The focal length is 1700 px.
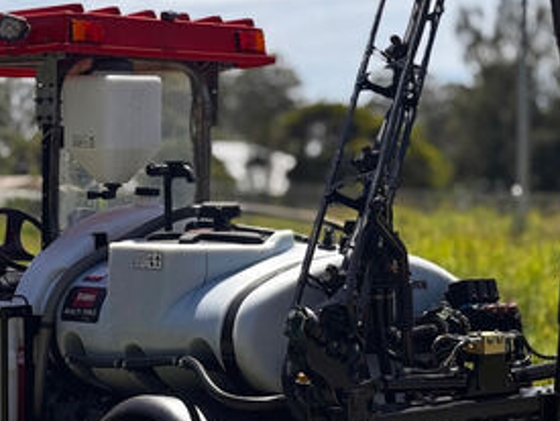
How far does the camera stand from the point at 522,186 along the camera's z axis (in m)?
32.5

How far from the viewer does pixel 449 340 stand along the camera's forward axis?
308 inches

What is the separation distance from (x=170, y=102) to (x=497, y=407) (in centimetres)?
272

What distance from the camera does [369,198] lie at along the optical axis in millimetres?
7384

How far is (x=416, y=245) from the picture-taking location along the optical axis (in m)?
24.9

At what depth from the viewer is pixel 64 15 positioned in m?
8.54

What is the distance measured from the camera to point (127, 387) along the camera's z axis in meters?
8.26

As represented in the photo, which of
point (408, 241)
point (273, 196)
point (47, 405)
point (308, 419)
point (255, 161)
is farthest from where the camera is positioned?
point (255, 161)

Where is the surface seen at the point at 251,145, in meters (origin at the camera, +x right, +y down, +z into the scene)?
(-1.14, -2.59, 67.55)

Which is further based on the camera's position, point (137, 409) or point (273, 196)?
point (273, 196)

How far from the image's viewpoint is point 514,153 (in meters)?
65.3

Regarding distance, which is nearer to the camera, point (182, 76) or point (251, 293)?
point (251, 293)

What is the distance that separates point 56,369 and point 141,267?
93 centimetres

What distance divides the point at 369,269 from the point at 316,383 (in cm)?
72

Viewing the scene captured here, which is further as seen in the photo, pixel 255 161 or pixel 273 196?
pixel 255 161

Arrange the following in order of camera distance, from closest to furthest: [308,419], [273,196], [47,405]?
[308,419]
[47,405]
[273,196]

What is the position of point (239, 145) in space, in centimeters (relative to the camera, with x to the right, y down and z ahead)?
(-155, -247, 6453)

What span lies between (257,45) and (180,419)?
274cm

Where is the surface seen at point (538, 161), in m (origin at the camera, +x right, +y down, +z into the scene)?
(9.26, -1.75, 61.07)

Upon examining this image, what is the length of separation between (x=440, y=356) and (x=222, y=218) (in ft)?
4.54

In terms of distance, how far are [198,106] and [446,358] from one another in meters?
2.42

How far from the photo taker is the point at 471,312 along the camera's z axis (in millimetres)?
8140

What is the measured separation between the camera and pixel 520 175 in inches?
1315
